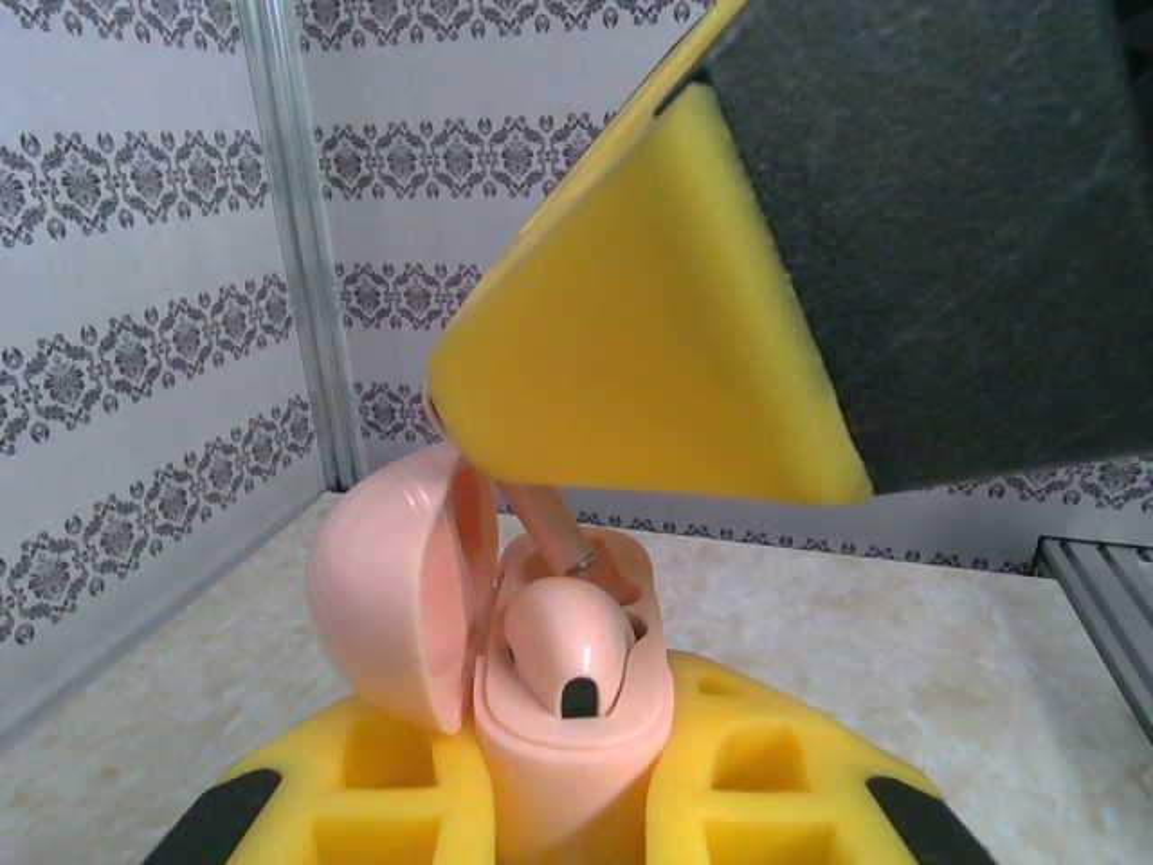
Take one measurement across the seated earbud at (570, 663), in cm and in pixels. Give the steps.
True span ≈ 1.4 cm
Edges: (570, 577), (570, 716)
Span in pixels = 716 − 577 = 139 px
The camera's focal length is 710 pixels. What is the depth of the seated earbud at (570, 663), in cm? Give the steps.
Distance from the camera = focal length × true span ÷ span in pixels = 710 × 1.4 ÷ 139 = 7.2 cm
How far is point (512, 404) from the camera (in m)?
0.07
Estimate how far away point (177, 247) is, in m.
0.61
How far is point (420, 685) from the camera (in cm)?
6.2
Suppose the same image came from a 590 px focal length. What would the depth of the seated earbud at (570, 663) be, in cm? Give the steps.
Distance from the camera = focal length × true span ÷ span in pixels = 590 × 1.4 ÷ 139 = 5.9 cm
